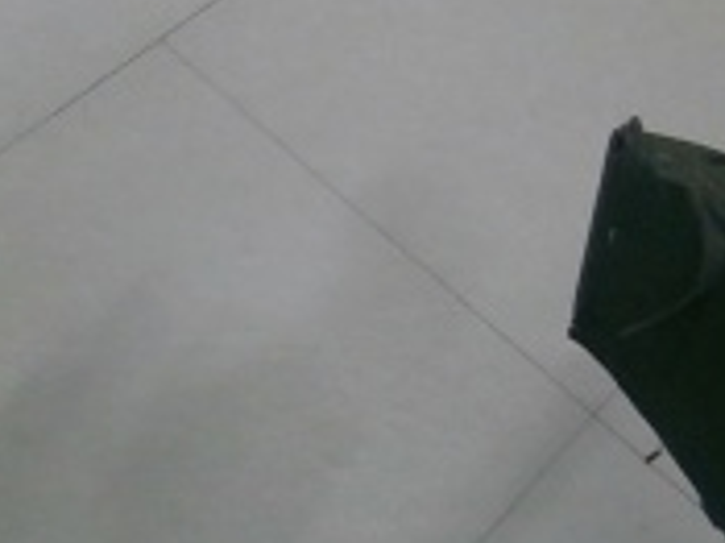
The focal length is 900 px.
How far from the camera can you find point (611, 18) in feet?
0.582

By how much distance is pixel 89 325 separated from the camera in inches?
5.15

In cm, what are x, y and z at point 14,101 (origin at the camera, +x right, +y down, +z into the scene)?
(-5.9, -2.9, 14.6)

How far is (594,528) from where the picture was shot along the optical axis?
133 millimetres

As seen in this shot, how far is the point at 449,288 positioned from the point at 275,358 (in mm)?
30

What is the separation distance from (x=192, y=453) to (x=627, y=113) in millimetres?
97

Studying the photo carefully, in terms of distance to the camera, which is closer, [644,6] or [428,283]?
[428,283]

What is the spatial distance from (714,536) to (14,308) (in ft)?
0.345

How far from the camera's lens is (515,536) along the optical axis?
0.427ft

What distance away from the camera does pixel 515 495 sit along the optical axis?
13.3 cm

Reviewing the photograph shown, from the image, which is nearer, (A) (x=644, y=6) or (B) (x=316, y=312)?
(B) (x=316, y=312)

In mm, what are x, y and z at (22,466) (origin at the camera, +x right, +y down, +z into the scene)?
(-47, 27, 120)

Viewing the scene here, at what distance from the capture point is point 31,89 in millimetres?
148

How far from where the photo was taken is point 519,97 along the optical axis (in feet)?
0.542

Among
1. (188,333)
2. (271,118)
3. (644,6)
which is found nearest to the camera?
(188,333)

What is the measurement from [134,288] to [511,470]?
0.201ft

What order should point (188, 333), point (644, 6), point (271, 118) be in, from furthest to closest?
point (644, 6)
point (271, 118)
point (188, 333)

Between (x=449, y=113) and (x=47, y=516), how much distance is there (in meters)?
0.094

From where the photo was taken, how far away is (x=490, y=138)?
16.0 centimetres

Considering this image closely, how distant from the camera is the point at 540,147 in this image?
16.1cm

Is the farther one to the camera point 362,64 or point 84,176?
point 362,64

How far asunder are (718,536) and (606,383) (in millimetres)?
25

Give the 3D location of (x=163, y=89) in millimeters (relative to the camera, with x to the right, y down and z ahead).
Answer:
(-35, -32, 153)
